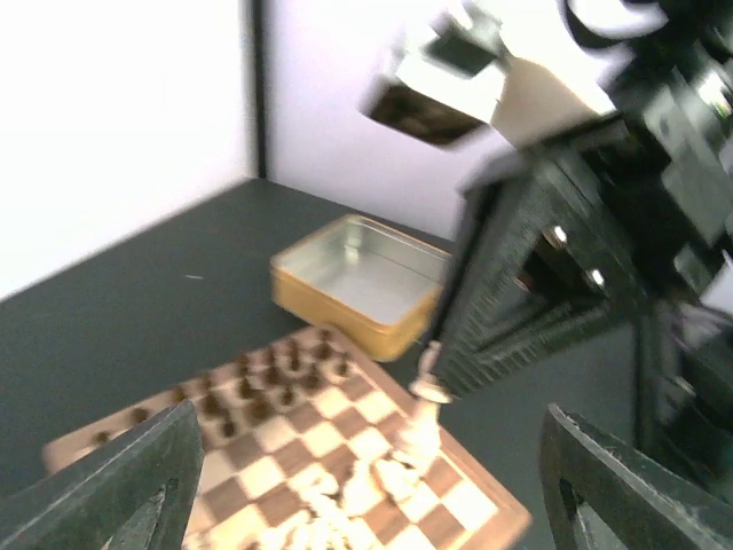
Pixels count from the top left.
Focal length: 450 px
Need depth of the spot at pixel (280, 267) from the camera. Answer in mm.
550 millimeters
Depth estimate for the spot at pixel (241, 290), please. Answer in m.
0.592 meters
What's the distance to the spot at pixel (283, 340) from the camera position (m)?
0.488 meters
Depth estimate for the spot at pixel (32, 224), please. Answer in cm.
56.7 centimeters
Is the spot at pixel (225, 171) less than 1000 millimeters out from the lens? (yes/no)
yes
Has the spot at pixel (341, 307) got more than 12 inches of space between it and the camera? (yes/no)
yes
